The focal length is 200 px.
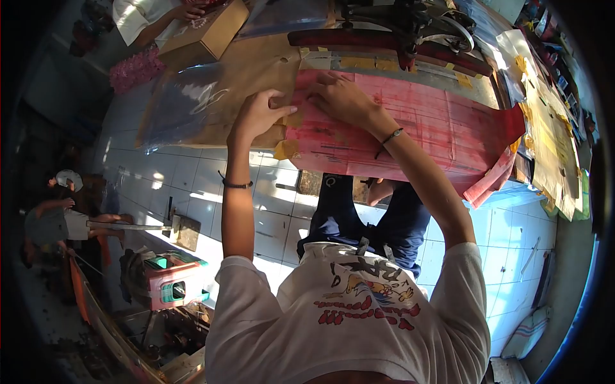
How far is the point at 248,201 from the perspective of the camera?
0.349 metres

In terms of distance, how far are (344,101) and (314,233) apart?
38.6cm

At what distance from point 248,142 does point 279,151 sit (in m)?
0.082

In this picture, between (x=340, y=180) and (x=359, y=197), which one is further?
(x=359, y=197)

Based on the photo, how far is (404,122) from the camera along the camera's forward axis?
333 mm

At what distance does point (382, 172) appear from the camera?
394 millimetres

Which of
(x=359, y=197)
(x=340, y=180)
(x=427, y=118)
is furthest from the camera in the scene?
(x=359, y=197)

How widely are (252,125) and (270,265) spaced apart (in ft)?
3.422

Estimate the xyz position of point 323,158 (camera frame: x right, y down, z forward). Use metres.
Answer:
(0.040, -0.062, 0.401)

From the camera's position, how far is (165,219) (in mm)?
1409

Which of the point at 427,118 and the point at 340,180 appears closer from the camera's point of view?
the point at 427,118

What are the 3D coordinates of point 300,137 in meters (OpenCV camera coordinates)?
(-0.005, -0.097, 0.365)

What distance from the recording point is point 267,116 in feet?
1.102

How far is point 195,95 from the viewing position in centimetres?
44.8

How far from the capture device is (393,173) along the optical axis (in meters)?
0.388

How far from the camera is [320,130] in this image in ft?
1.180

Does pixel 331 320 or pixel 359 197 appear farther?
pixel 359 197

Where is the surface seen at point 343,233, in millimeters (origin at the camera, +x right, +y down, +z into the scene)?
(111, 124, 532)

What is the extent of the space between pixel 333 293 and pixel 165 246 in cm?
164.2

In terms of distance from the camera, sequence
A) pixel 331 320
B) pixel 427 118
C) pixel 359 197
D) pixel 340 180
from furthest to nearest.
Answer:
pixel 359 197, pixel 340 180, pixel 427 118, pixel 331 320

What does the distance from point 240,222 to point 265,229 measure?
3.067ft

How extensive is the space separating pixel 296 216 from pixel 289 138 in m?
0.896

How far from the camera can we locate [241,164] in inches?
12.75
